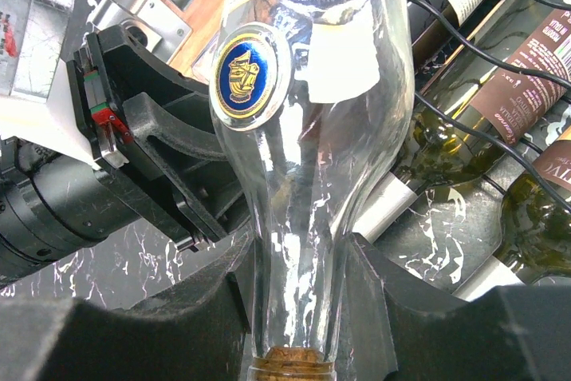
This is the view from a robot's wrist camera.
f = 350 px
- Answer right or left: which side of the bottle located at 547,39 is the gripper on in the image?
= left
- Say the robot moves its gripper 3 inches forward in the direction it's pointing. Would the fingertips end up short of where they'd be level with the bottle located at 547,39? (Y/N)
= Y.
